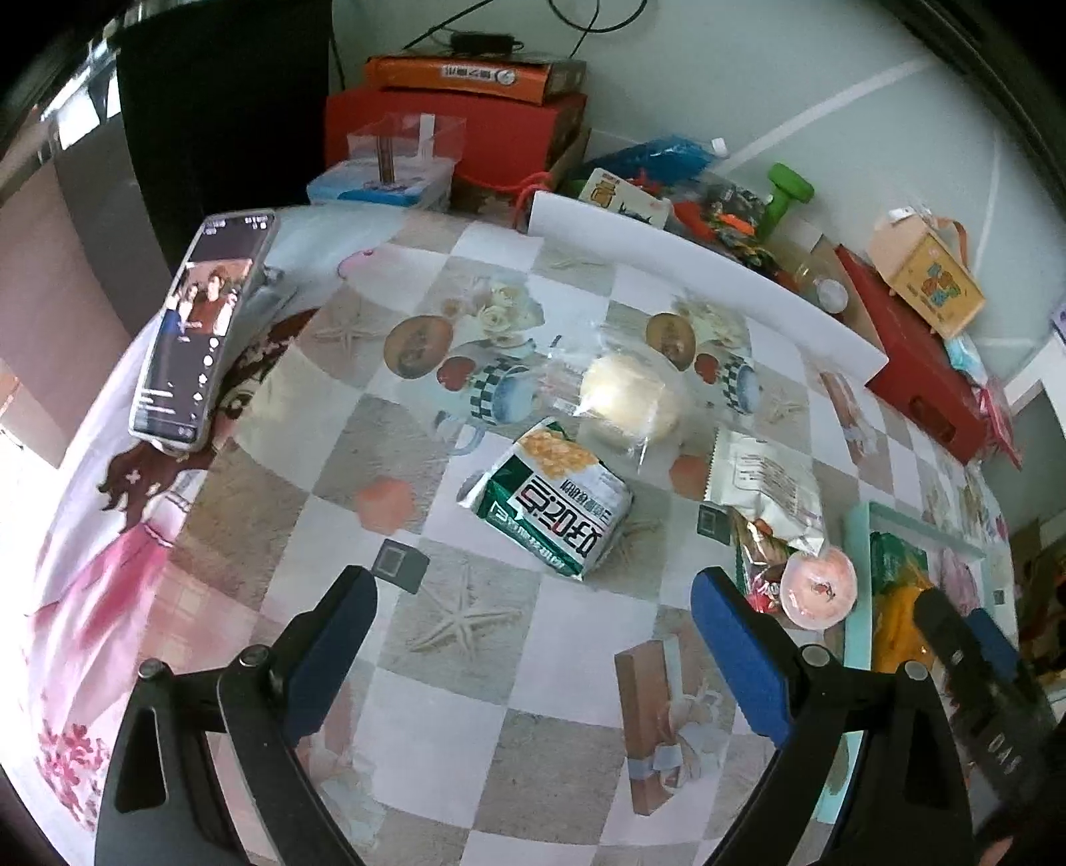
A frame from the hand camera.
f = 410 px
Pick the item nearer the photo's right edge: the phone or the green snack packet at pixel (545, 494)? the green snack packet
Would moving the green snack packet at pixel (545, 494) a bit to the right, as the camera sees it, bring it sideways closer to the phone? no
